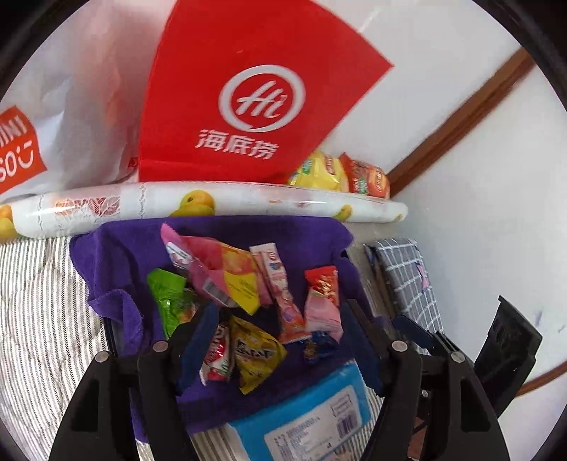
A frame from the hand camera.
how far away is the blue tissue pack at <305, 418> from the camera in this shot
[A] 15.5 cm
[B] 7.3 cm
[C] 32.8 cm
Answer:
A
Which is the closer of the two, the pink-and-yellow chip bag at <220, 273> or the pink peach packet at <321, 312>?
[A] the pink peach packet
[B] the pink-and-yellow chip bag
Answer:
B
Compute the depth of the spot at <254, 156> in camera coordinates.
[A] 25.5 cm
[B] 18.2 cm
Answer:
A
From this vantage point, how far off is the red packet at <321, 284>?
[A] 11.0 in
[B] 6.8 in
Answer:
A
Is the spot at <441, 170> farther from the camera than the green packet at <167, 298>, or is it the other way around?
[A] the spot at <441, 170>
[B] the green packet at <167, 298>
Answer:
A
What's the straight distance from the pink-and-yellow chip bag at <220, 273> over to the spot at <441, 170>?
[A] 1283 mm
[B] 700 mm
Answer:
B
